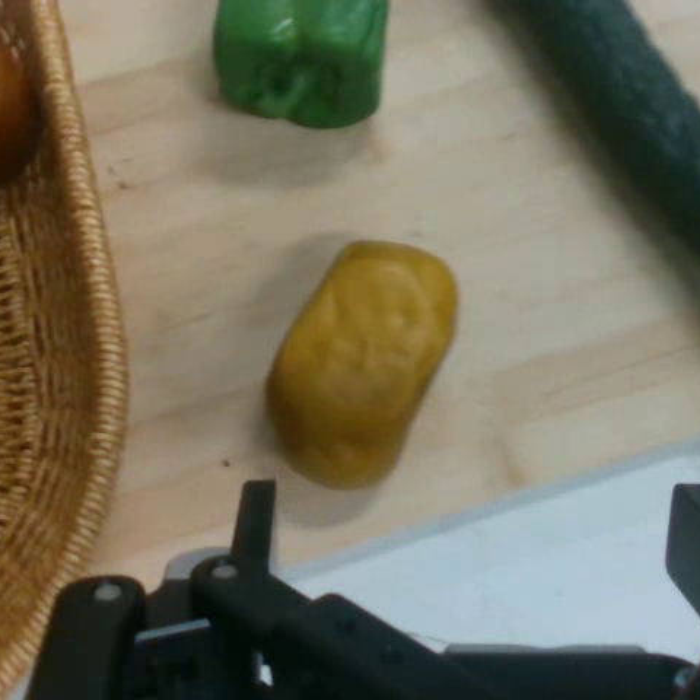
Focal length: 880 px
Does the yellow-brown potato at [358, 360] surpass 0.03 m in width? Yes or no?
yes
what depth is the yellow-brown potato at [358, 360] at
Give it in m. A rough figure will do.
~0.30 m
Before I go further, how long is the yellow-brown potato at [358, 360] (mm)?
~88 mm
